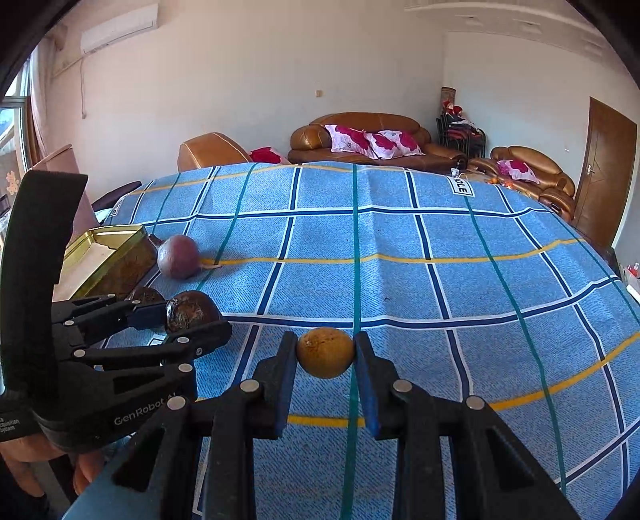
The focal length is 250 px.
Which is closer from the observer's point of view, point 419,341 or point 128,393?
point 128,393

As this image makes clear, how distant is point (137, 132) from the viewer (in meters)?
1.511

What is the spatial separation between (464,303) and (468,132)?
3737mm

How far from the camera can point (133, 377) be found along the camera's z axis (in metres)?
0.073

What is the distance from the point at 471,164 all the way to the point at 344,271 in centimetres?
324.0

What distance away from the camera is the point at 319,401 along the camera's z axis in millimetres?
138

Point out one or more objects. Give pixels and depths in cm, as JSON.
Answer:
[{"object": "yellow fruit", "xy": [325, 352], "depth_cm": 10.4}]

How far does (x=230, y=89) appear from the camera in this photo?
1.775 metres

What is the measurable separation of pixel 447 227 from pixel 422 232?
3.5 centimetres

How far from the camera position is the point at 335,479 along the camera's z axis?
0.099m

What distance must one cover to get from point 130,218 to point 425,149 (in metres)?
3.276

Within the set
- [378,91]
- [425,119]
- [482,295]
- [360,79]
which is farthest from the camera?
[425,119]

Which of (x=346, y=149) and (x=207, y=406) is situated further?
(x=346, y=149)

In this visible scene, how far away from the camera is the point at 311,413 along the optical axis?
0.131 metres

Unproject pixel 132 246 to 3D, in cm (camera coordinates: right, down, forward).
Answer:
(-22.4, -3.4, 22.4)

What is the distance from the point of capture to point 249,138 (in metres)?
2.181

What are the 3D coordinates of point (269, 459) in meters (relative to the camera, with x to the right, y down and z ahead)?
(-0.030, 0.104, 0.108)

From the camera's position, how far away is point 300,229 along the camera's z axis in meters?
0.282
